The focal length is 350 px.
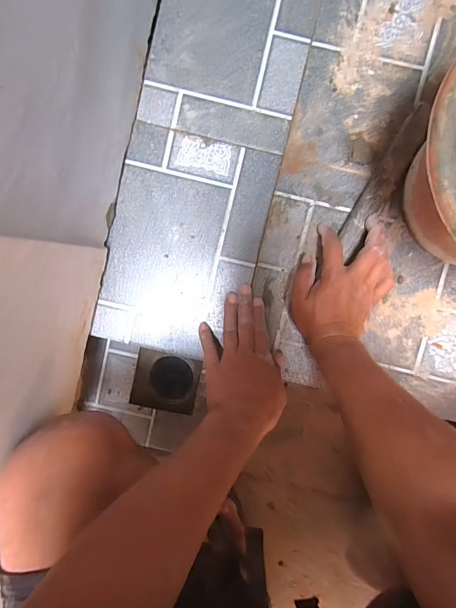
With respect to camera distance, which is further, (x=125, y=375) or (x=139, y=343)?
(x=125, y=375)

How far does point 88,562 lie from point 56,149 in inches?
13.28

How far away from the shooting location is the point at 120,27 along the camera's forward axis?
0.380 meters

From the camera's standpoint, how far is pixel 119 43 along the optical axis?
388 millimetres

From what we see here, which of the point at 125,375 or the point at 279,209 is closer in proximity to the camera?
the point at 279,209

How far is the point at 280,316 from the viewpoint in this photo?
0.506 meters

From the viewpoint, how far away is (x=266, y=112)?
1.591 ft

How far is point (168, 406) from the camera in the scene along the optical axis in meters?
0.612

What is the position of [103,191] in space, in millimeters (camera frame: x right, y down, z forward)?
(-158, -142, 446)

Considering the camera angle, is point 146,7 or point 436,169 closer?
point 436,169

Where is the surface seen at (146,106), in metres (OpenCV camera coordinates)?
(-0.113, -0.273, 0.487)

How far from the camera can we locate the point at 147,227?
49.9 centimetres

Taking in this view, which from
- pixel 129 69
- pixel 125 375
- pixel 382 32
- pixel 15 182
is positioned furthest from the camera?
pixel 125 375

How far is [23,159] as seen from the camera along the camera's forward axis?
0.286 m

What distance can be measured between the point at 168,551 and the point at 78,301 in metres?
0.288

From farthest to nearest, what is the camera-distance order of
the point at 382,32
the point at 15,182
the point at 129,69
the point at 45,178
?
the point at 382,32 → the point at 129,69 → the point at 45,178 → the point at 15,182

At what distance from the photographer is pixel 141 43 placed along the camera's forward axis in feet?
1.478

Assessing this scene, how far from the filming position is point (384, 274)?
17.90 inches

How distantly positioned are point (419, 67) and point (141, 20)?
1.198 feet

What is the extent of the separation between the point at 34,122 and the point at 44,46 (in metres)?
0.060

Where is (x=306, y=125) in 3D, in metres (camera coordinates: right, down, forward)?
(0.108, -0.244, 0.483)

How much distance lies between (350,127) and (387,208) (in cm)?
12.2

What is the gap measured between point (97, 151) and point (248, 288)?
25.4 cm
